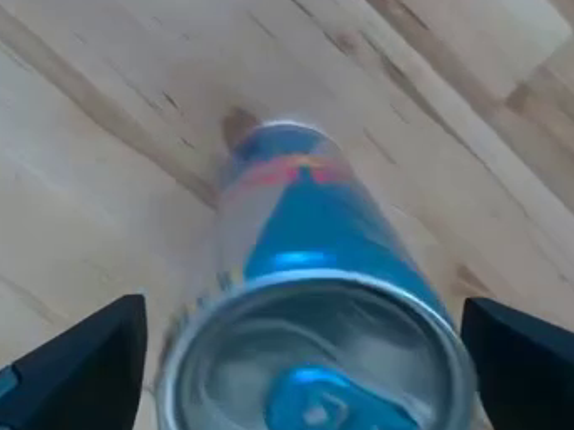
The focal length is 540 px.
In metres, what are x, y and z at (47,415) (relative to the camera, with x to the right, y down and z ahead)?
(-0.028, 0.024, 0.062)

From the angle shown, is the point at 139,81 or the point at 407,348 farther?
the point at 139,81

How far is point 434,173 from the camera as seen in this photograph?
216 mm

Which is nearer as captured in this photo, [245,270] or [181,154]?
[245,270]

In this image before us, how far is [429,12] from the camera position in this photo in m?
0.198

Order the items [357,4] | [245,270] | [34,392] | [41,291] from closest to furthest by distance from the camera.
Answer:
[34,392] → [245,270] → [357,4] → [41,291]

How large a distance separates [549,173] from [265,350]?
0.171 meters

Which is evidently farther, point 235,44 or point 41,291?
point 41,291

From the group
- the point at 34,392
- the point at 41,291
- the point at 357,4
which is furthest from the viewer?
the point at 41,291

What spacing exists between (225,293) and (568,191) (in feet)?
0.605

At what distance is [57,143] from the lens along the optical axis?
206 millimetres

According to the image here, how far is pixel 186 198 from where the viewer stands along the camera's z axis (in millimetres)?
215

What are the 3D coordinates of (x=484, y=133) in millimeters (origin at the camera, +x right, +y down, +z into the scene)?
(76, -31, 212)

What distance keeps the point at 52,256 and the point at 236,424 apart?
0.156 m

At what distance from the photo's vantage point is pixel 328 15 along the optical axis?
0.197 m

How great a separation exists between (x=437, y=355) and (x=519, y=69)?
0.495 feet

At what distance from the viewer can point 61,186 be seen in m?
0.212

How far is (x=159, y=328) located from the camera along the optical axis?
0.762 feet

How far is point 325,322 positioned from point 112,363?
34 millimetres

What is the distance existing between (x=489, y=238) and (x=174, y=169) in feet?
0.427

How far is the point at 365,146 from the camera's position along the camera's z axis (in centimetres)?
21.2

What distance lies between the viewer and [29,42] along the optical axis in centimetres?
19.5

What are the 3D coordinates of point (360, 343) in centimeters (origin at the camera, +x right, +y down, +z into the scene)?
(1.2, 2.1, 9.1)
